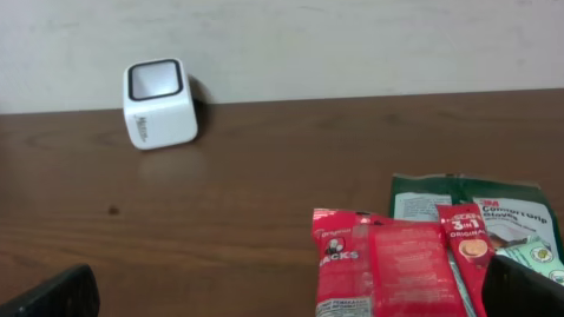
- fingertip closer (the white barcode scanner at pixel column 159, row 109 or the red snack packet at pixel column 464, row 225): the red snack packet
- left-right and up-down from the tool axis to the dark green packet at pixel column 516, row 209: 202 millimetres to the right, then 110 millimetres down
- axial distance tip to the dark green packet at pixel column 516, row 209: 212 millimetres
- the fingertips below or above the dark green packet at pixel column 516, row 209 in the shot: below
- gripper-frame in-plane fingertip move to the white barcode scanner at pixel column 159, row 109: 158 millimetres to the left, then 76 millimetres down
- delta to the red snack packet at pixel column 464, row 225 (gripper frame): 132 millimetres to the right, then 92 millimetres down, then 162 millimetres forward
